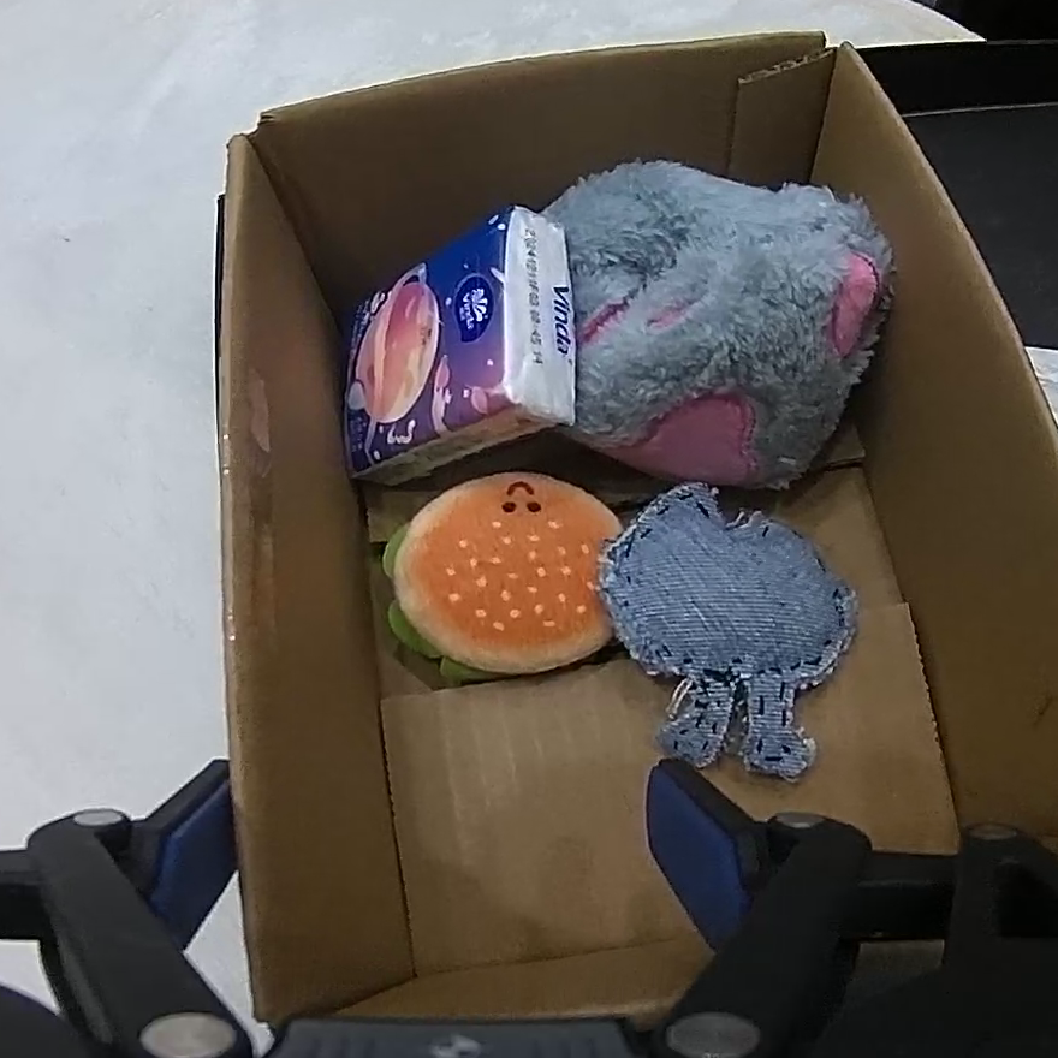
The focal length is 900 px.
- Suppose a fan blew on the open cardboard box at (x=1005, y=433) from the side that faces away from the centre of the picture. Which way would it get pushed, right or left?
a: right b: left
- b
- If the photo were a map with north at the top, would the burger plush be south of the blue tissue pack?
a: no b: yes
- b
